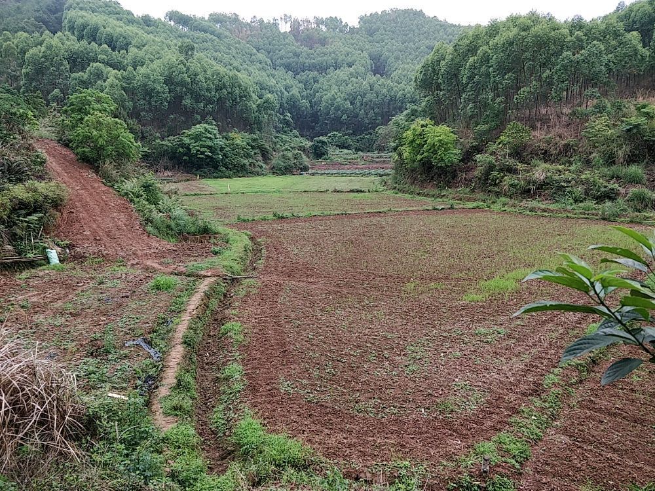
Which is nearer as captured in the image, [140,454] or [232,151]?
[140,454]

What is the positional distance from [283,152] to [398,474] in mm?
45338

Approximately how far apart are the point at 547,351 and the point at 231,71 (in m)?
56.5

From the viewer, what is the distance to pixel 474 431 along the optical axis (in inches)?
153

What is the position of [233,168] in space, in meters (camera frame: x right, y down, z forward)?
(-9.75, -7.98, 41.72)

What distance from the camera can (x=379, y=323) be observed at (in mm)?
6516

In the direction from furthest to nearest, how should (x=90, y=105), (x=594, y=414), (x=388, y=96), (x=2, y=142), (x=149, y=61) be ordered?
(x=388, y=96) → (x=149, y=61) → (x=90, y=105) → (x=2, y=142) → (x=594, y=414)

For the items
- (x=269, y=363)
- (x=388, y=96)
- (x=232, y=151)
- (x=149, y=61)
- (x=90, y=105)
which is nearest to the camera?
(x=269, y=363)

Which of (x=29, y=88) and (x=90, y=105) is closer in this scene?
(x=90, y=105)

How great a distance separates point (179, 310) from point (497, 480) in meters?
5.23

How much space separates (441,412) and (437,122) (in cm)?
3123

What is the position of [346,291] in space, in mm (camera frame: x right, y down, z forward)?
(375, 927, 8070)

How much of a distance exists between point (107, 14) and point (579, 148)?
8695cm

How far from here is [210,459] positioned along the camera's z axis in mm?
3682

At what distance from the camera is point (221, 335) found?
20.6ft

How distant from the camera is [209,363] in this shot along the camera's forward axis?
5453 millimetres

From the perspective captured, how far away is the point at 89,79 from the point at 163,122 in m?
8.28

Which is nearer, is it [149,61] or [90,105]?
[90,105]

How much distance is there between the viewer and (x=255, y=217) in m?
17.2

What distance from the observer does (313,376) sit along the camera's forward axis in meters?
4.98

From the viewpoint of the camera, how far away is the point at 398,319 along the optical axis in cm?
666

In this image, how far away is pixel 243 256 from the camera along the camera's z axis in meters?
10.7

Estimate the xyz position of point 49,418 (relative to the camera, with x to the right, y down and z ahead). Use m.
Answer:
(-2.13, 1.32, 3.08)
